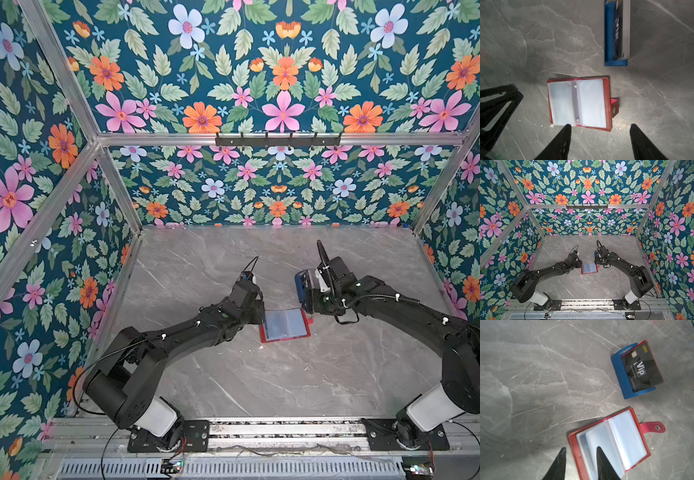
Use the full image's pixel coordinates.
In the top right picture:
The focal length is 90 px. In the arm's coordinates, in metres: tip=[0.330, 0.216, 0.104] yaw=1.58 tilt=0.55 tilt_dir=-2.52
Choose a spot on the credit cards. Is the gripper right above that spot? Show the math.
Credit cards: pixel (626, 27)
Spot straight below the gripper: (608, 110)
Offset right in the picture ~ 0.026 m
Offset up in the picture ~ 0.109 m
Picture right, in the arm's axes = (cos(yaw), sin(yaw)) = (cos(1.58), sin(1.58)) = (-0.009, 1.000)
Picture up, in the arm's axes = (-sin(yaw), cos(yaw)) = (-1.000, -0.009)
Move = offset right * picture right + offset up * picture up = 0.026 * (-0.009, 1.000) + 0.109 * (-1.000, -0.009) = (-0.109, 0.025) m
Target = tip + move = (0.330, 0.216) + (-0.109, 0.025) = (0.221, 0.241) m
Distance to move = sqrt((-0.109)**2 + 0.025**2) = 0.112 m
Lined up (within 0.02 m)? 0.112 >= 0.02, so no
